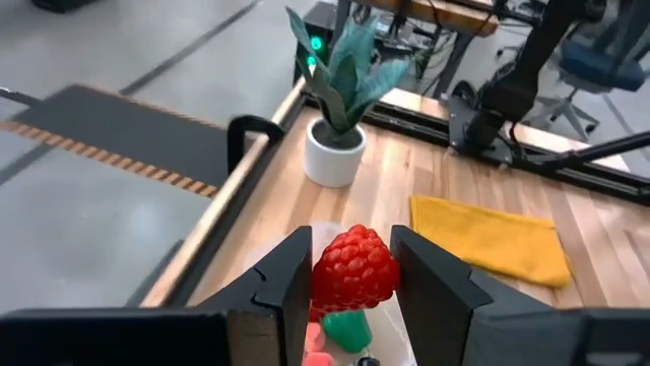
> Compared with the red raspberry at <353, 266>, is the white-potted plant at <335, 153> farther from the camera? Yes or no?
Yes
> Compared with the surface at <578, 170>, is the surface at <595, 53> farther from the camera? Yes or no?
Yes
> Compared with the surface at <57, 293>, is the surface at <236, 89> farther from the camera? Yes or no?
Yes
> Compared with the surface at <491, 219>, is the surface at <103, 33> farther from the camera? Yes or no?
Yes
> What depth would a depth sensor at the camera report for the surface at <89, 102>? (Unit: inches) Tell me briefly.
Estimated at 79.1 inches.
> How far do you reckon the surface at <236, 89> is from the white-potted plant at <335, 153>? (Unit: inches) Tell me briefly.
It's about 84.7 inches.
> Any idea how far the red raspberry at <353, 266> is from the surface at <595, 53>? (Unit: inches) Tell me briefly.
I'd say 134.4 inches.
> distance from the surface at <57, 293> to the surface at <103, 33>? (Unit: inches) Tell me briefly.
roughly 94.2 inches
